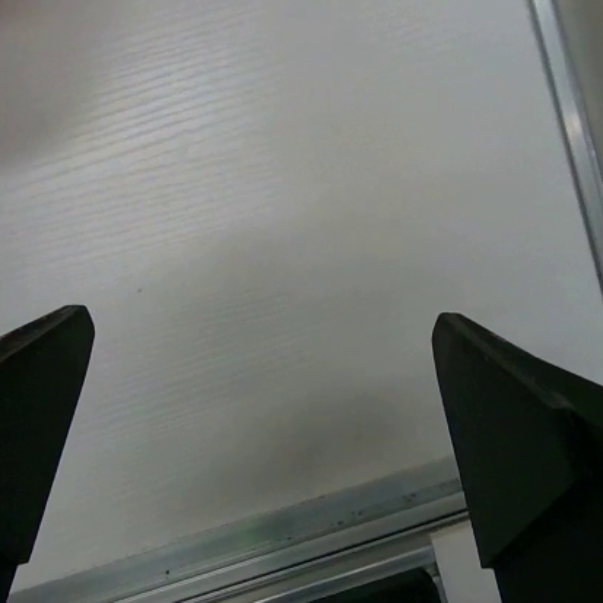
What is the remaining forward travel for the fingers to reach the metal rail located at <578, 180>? 168 millimeters
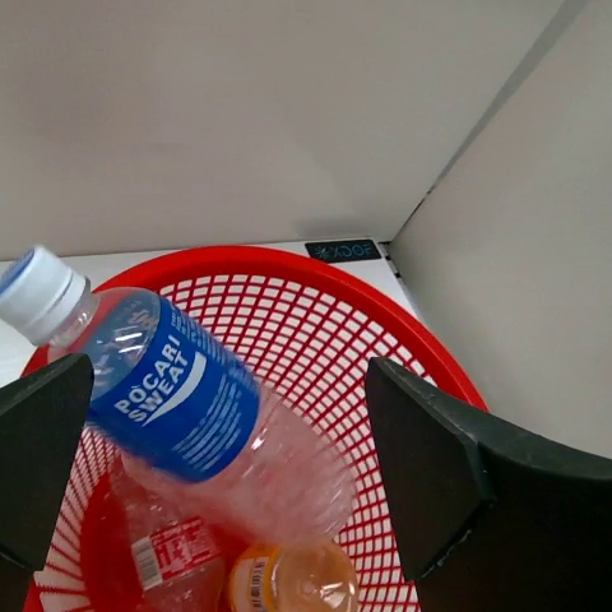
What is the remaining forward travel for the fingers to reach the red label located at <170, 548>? 14 millimeters
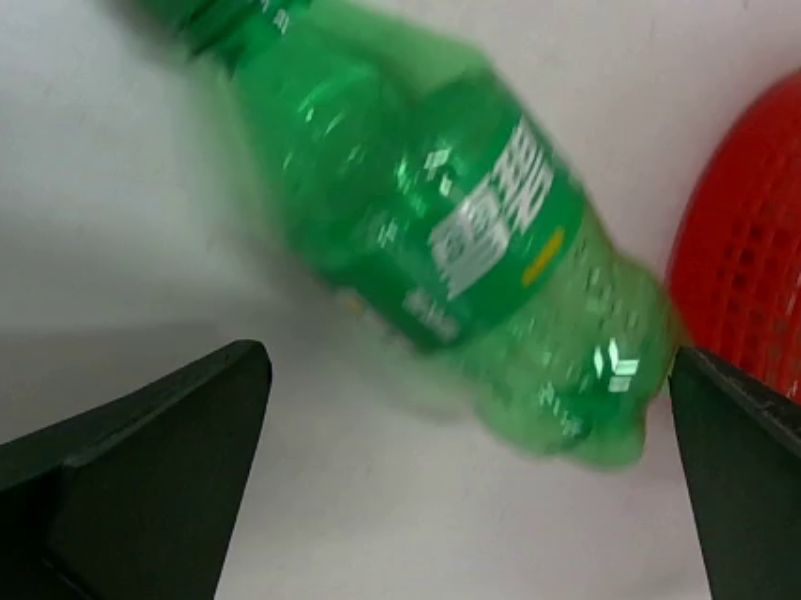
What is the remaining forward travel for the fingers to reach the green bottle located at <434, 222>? 18 millimeters
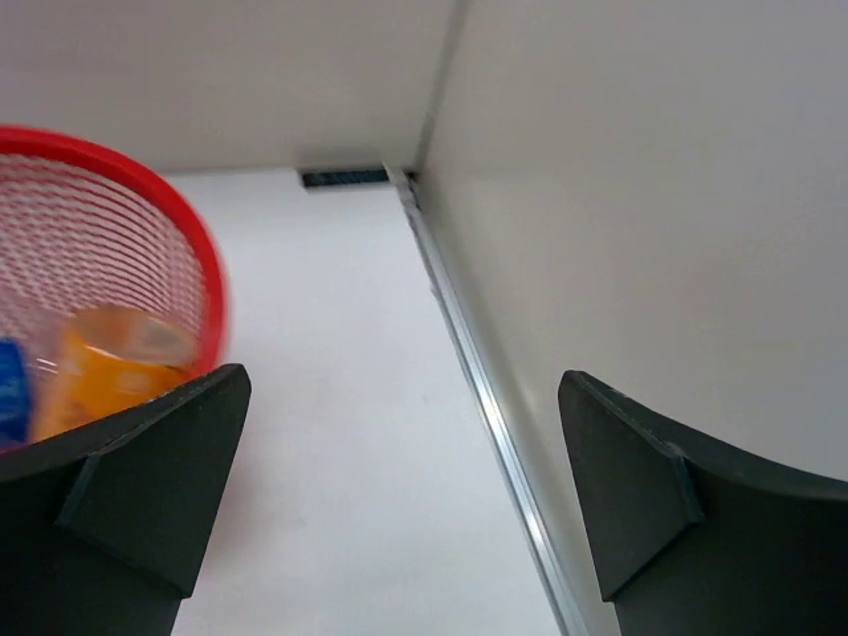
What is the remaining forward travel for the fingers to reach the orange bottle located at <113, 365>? 72 millimeters
